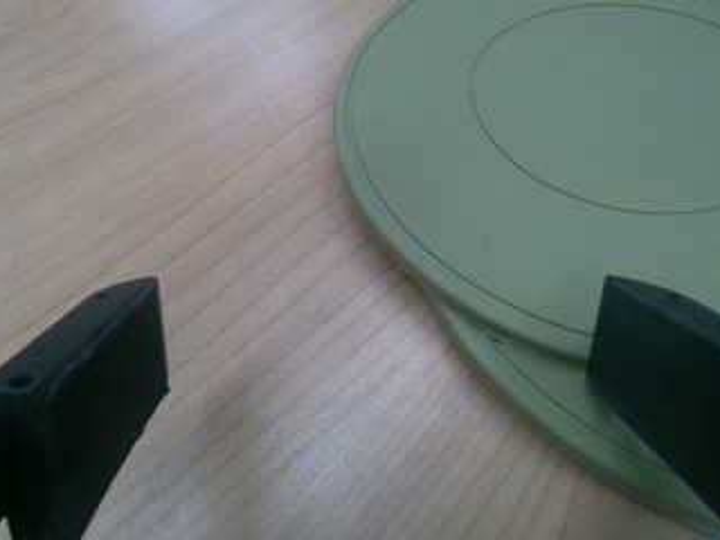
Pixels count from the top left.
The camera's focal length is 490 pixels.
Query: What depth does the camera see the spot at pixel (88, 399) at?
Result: 63 millimeters
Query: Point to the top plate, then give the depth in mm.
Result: (577, 145), 119 millimeters
